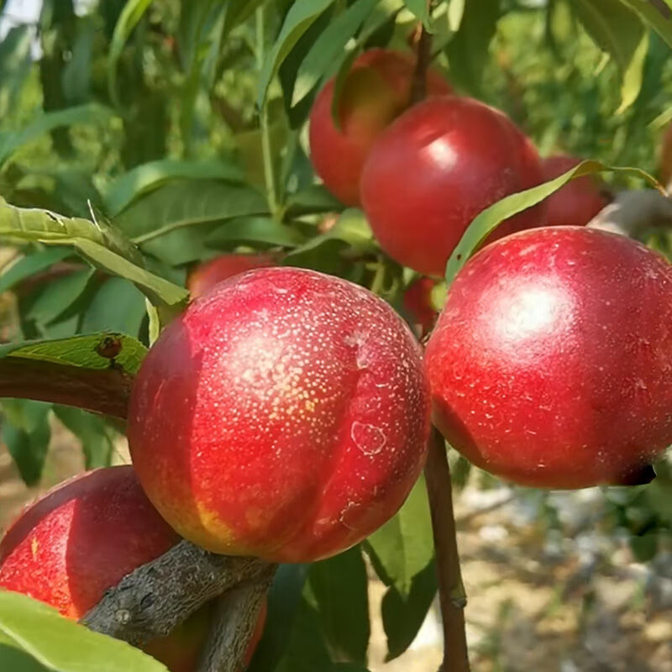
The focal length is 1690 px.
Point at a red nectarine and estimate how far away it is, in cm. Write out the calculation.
Location: (280, 417)
Opposite edges: (149, 492), (413, 338)
Apparent size = sqrt((413 - 149)**2 + (492 - 338)**2) = 306 px
Physical size ~ 7.2 cm
Distance = focal length * physical size / apparent size = 1690 * 7.2 / 306 = 39.8 cm
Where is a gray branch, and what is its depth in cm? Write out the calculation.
Location: (169, 591)
Opposite edges: (86, 625), (263, 561)
Apparent size = sqrt((263 - 86)**2 + (625 - 561)**2) = 188 px
Physical size ~ 4.4 cm
Distance = focal length * physical size / apparent size = 1690 * 4.4 / 188 = 39.6 cm
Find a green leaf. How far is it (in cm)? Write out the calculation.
Location: (520, 206)
Opposite edges: (448, 259), (639, 169)
Apparent size = sqrt((639 - 448)**2 + (259 - 169)**2) = 211 px
Physical size ~ 5.8 cm
Distance = focal length * physical size / apparent size = 1690 * 5.8 / 211 = 46.5 cm
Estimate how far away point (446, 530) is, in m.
0.507
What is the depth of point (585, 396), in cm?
41.7
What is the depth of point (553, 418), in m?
0.419
